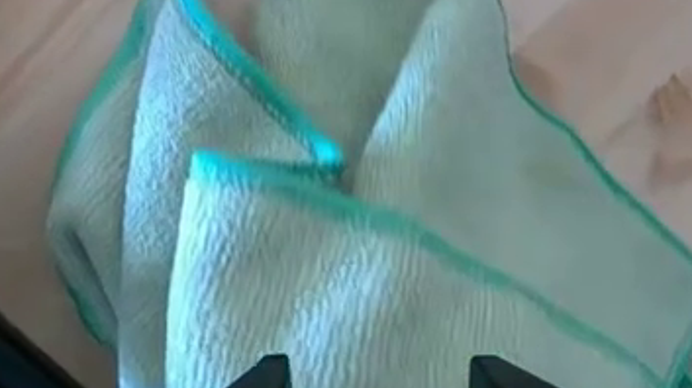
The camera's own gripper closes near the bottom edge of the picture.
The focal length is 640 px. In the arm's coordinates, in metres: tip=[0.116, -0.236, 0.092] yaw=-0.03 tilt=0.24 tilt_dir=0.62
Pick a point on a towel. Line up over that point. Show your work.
Towel: at (383, 255)
Where the gripper would land: (334, 317)
Offset right in the image ≈ 0.014 m
Offset up in the image ≈ 0.013 m
Image right, in the arm's axes = (cos(yaw), sin(yaw)) = (cos(-0.03), sin(-0.03)) = (1.000, -0.030)
Image up, in the arm's axes = (-sin(yaw), cos(yaw)) = (0.030, 1.000)
Move = offset right × image right + offset up × image up = 0.014 × (1.000, -0.030) + 0.013 × (0.030, 1.000) = (0.014, 0.013) m
New position = tip + move = (0.116, -0.236) + (0.014, 0.013) = (0.130, -0.223) m
Distance to move = √(0.014² + 0.013²) = 0.019 m
Lined up before the move (within 0.02 m)? 0.019 < 0.02, so yes
